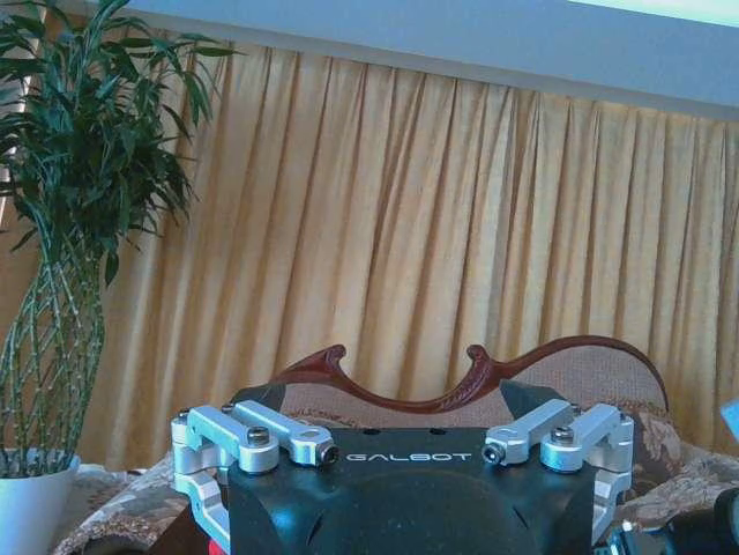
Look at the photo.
Which is the more faraway one, the spot at (104, 223) or the spot at (106, 443)?
=> The spot at (106, 443) is deeper.
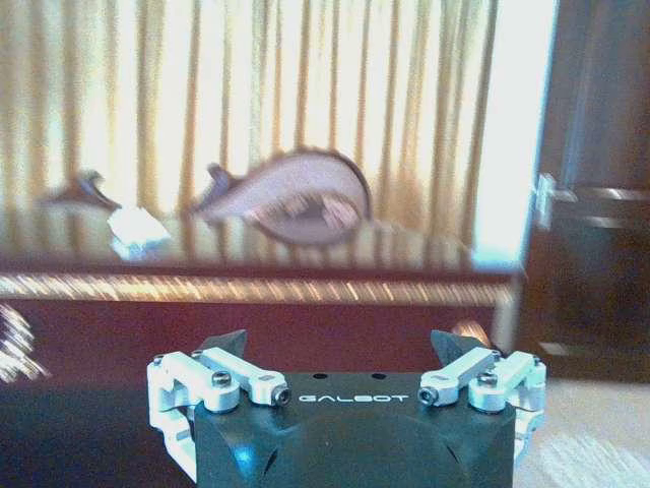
Which is the more faraway one, the spot at (168, 233) or the spot at (226, 280)?
=> The spot at (168, 233) is deeper.
